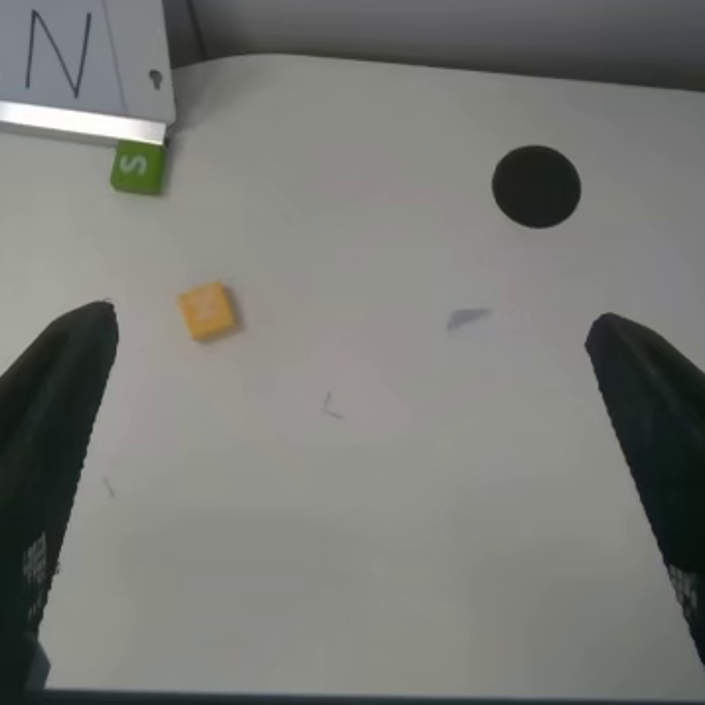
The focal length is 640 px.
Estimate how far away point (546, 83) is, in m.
0.442
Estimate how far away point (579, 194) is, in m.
0.430
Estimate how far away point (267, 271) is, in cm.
42.5
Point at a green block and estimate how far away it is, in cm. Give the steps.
Pixel: (137, 178)
Opposite edges: (112, 164), (163, 171)
Size in the image = √((163 - 112)² + (171 - 164)²) = 51 px
True size ≈ 3.4 cm
Distance from the camera = focal length · true size / size in the image = 640 · 3.4 / 51 = 42.7 cm
